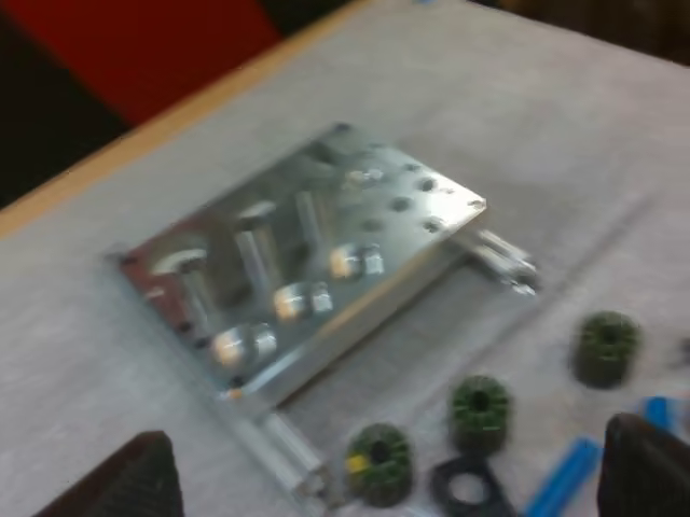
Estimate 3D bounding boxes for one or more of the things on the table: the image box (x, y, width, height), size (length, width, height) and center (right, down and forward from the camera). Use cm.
1. dark green knurled knob: [346, 423, 67, 84], [3.9, 3.9, 3.7], [2.3, 13.1, 40.7] cm
2. dark green knurled knob: [448, 376, 63, 80], [3.8, 3.7, 3.8], [8.7, 10.4, 41.9] cm
3. dark green knurled knob: [574, 311, 67, 78], [4.0, 3.6, 3.8], [17.4, 6.5, 43.7] cm

